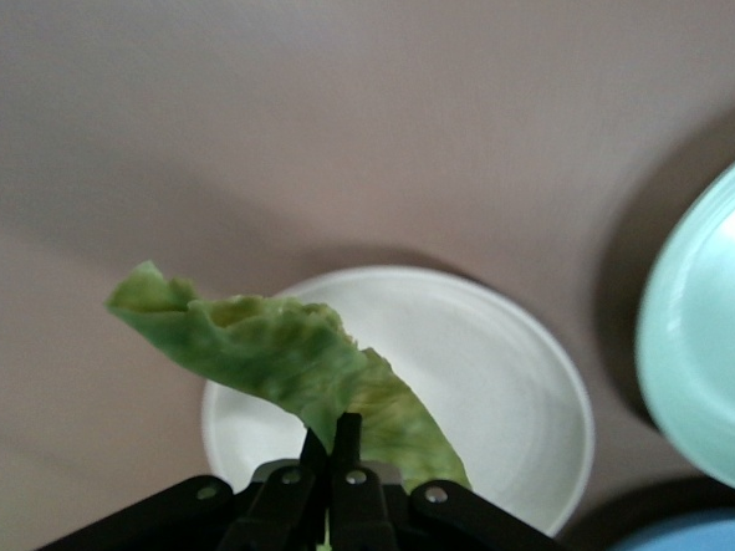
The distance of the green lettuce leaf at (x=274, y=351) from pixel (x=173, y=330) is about 29 mm.
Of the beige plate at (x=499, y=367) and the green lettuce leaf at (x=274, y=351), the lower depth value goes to the green lettuce leaf.
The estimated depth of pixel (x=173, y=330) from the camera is 136 mm.
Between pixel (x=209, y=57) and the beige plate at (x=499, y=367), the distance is 201 mm.
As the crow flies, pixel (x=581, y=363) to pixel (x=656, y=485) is 90 mm.
